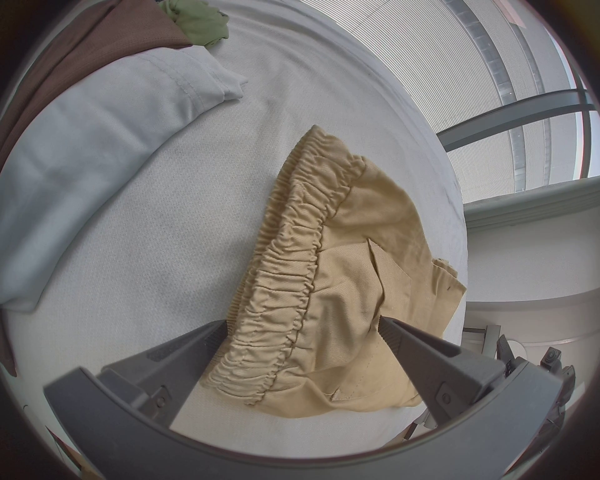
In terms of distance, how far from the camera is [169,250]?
0.08 metres

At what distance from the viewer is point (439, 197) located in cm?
37.4

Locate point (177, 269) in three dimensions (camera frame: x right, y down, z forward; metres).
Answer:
(-0.074, 0.017, 0.082)

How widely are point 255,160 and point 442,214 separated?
499 mm

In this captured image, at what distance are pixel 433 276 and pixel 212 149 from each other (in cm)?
32.4

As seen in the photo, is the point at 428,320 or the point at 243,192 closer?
the point at 243,192

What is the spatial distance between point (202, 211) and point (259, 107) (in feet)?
0.35

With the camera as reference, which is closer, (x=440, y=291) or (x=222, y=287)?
(x=222, y=287)

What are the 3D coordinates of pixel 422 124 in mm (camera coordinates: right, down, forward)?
(514, -491, 488)

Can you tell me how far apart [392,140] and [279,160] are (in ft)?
0.80

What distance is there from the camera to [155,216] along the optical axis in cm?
7.7

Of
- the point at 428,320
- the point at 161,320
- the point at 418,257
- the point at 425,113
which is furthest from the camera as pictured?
the point at 425,113

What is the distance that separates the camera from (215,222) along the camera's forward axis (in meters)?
0.10

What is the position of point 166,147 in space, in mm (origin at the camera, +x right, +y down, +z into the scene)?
(-90, -63, 80)

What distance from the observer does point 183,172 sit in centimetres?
8.7

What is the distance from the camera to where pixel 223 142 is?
0.10m

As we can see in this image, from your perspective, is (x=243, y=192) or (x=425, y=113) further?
(x=425, y=113)

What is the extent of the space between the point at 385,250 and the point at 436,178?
0.47 meters

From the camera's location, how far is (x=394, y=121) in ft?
0.90

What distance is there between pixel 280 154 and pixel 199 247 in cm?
9.4

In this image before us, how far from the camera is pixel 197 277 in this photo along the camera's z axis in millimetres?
87

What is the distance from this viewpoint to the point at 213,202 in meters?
0.10

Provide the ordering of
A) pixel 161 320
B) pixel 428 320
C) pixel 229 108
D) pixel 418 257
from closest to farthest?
pixel 161 320, pixel 229 108, pixel 418 257, pixel 428 320
